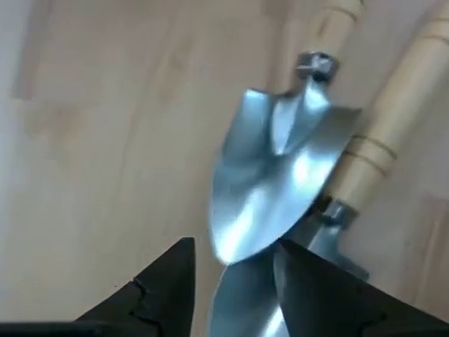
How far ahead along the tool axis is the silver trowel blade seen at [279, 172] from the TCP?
Roughly 1.9 centimeters

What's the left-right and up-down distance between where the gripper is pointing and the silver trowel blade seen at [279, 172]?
1.6 centimeters right, 2.1 centimeters up

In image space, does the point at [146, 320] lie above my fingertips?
No

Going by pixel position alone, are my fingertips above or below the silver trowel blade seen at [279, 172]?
Below

